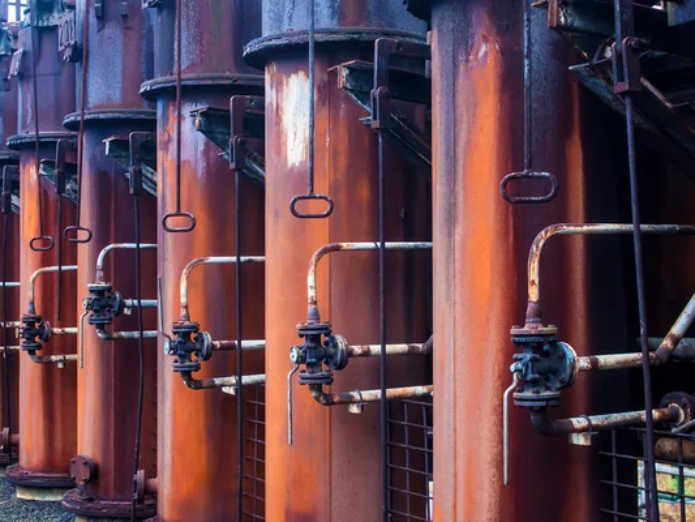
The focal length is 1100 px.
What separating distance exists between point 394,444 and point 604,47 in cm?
233

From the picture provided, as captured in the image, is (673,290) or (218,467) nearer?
(673,290)

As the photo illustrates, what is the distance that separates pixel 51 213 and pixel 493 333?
256 inches

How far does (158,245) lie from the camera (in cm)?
733

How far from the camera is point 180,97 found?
6.94m

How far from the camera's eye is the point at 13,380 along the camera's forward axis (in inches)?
455

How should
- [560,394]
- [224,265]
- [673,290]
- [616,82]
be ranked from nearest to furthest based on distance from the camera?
1. [616,82]
2. [560,394]
3. [673,290]
4. [224,265]

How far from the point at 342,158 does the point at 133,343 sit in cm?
343

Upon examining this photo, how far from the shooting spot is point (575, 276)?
431 cm

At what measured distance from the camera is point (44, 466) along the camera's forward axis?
9693mm

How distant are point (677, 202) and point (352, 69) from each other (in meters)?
1.64

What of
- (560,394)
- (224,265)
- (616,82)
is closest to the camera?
(616,82)

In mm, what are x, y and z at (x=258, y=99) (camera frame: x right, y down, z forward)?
(-534, -969, 6647)

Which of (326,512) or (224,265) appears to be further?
(224,265)

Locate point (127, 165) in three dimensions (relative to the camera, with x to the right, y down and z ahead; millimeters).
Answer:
(-1636, -711, 8187)

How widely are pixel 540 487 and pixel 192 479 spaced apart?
11.0 feet

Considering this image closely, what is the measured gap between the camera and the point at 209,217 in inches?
277

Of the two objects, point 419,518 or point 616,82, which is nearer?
point 616,82

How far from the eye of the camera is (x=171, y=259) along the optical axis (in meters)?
7.14

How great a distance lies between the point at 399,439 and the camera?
236 inches

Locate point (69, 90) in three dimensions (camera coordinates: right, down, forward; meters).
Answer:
(-2.52, -1.54, 9.99)

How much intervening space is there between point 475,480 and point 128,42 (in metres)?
5.38

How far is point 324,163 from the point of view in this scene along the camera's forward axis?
574 cm
